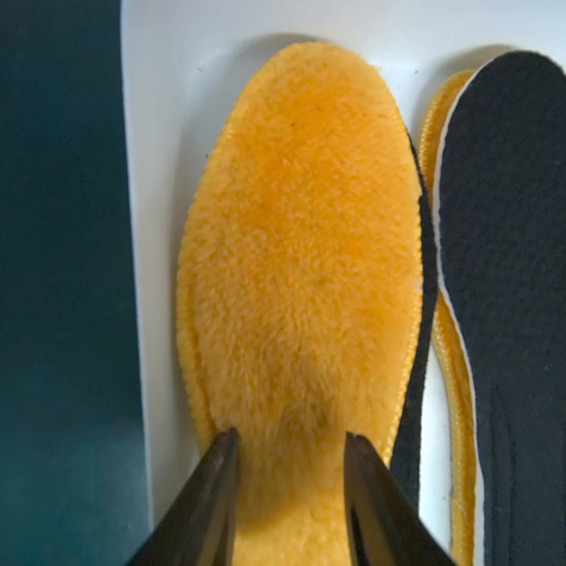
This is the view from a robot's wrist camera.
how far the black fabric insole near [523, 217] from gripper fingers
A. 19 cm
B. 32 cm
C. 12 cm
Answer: C.
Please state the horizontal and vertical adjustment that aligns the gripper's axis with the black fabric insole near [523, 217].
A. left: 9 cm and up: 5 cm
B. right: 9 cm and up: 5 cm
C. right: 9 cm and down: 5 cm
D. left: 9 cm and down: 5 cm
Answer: B.
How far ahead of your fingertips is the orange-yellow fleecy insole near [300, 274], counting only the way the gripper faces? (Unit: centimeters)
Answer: 2 cm
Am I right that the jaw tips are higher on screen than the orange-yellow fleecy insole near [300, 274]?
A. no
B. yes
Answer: A.
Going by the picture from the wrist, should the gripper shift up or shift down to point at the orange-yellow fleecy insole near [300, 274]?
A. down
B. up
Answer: B.
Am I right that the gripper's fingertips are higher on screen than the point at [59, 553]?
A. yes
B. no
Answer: A.
